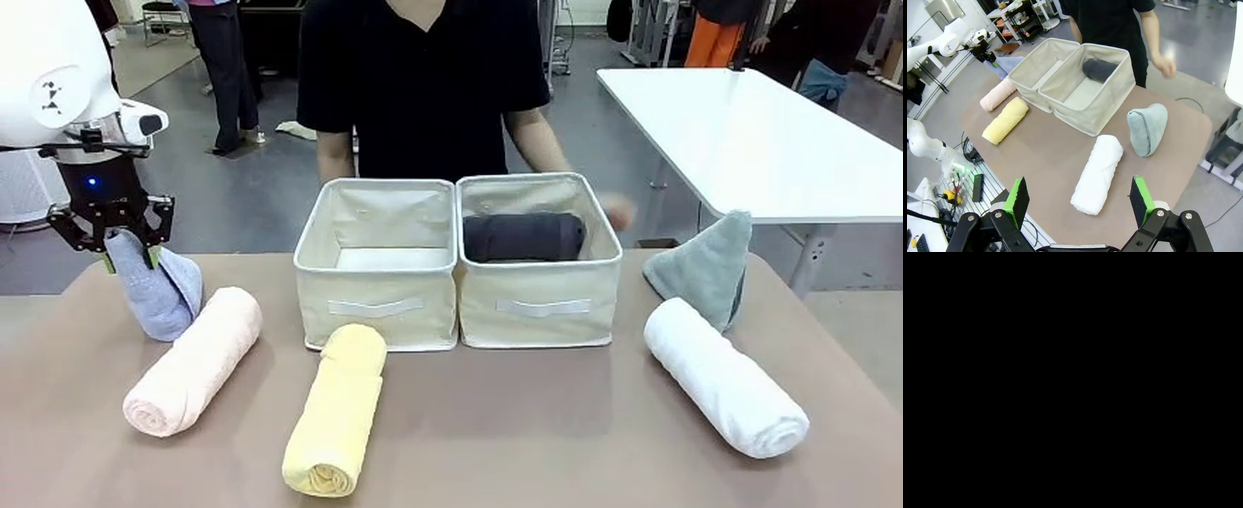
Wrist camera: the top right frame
What depth would a depth sensor at the camera report for the white roll seen at 1098,173?
=> By my estimate, the white roll seen at 1098,173 is 48cm from the camera.
Identify whichever of the spot at 1177,27 and the spot at 938,57 lies farther from the camera.
=> Between the spot at 1177,27 and the spot at 938,57, the greater distance from the camera belongs to the spot at 938,57.
how far apart the white roll seen at 1098,173 and the spot at 1129,120
=> In the real scene, the white roll seen at 1098,173 and the spot at 1129,120 are separated by 16cm, point to point.
How much distance separates the camera from the spot at 1129,120?
=> Relative to the camera, the spot at 1129,120 sits at a depth of 41cm.
Does the gap between the lens and the spot at 973,70 exceed 220cm?
=> Yes
Tell which is farther away: the spot at 1207,214 or the spot at 1008,40.
=> Of the spot at 1207,214 and the spot at 1008,40, the one sitting further away is the spot at 1008,40.
Estimate depth: the spot at 971,203.
=> In camera coordinates, the spot at 971,203 has a depth of 84cm.
Using depth, how far is the spot at 1008,40 from the spot at 971,203?
=> The spot at 1008,40 and the spot at 971,203 sit about 338cm from each other.
